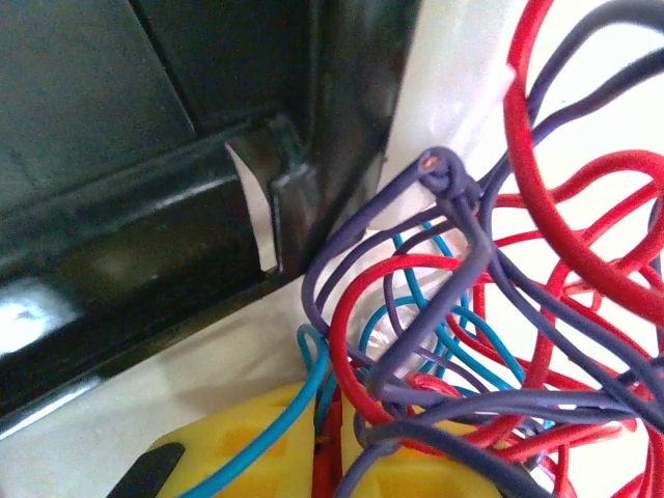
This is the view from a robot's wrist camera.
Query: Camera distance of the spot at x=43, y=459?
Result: 7.4cm
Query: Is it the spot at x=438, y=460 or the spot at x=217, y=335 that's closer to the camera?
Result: the spot at x=438, y=460
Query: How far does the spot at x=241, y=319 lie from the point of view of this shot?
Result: 8.7cm
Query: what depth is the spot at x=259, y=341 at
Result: 8.9cm
